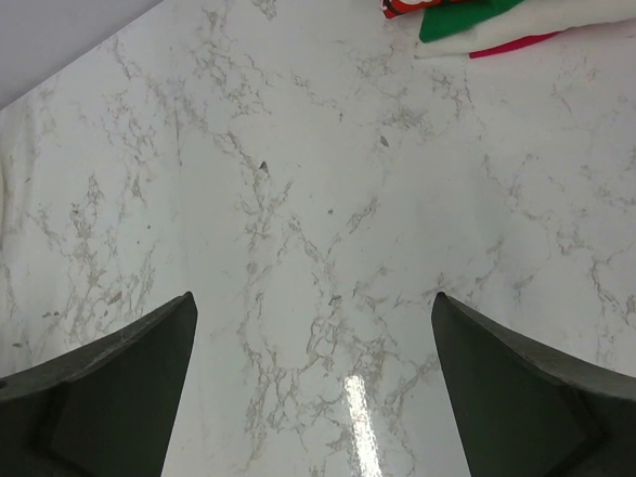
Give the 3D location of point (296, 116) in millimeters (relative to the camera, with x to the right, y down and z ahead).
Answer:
(-22, -126, 441)

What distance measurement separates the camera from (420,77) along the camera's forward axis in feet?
1.27

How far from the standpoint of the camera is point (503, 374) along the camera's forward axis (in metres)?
0.09

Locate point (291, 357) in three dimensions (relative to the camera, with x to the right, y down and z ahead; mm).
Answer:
(-23, 106, 377)

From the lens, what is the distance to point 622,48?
1.049 ft

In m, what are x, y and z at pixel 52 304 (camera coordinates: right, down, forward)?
(-0.344, 0.085, 0.543)

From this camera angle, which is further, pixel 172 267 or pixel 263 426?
pixel 172 267

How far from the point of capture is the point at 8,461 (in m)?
0.06

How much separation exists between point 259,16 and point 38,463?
1.728 ft

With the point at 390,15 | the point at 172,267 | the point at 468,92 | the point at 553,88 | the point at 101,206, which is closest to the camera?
the point at 553,88

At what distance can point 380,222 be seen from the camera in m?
0.37

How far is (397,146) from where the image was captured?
0.38m

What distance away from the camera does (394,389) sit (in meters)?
0.33

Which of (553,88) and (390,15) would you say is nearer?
(553,88)

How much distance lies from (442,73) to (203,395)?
0.38 metres

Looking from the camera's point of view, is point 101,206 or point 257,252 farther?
point 101,206

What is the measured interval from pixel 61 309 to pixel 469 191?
0.51 metres

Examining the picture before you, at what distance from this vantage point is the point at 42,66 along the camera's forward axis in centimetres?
66.5

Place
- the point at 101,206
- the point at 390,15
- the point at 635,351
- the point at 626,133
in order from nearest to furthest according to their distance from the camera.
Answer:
the point at 635,351, the point at 626,133, the point at 390,15, the point at 101,206

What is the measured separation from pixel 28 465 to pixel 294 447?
0.33 metres

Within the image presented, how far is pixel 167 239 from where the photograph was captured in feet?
1.57

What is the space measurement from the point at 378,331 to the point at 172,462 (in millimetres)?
246

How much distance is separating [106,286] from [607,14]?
1.787 ft
